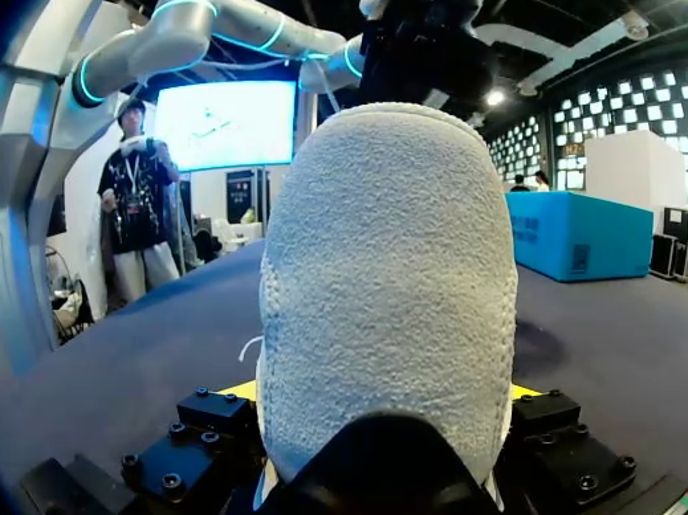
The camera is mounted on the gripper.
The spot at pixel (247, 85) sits 1.640 m from the camera.
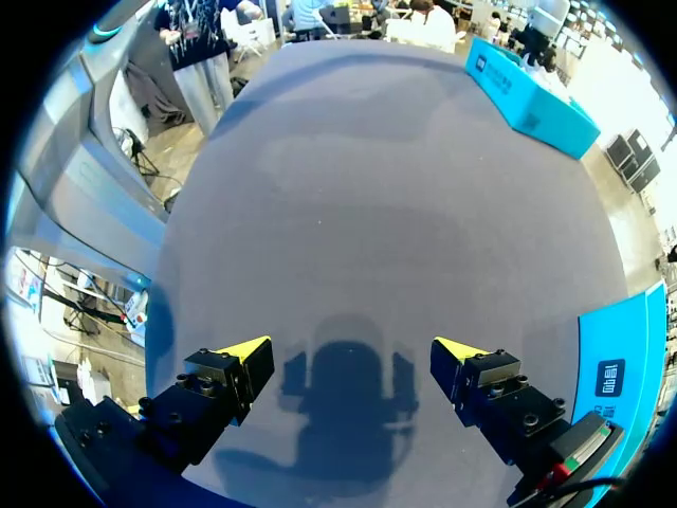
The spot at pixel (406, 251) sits 0.239 m from the camera.
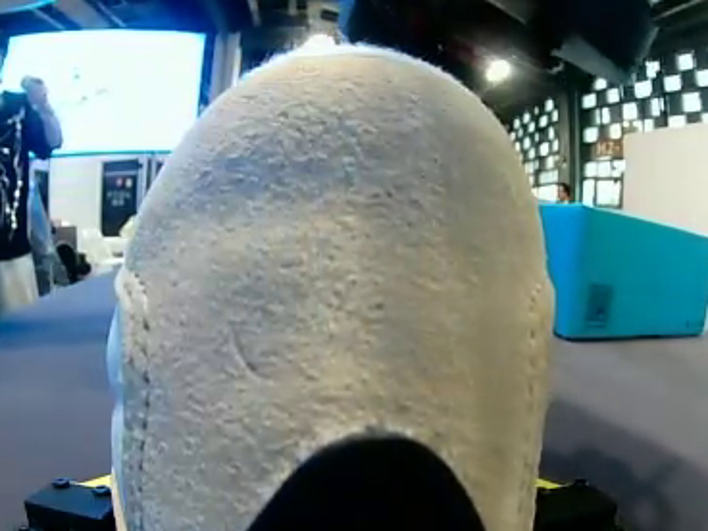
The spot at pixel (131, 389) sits 0.049 m from the camera.
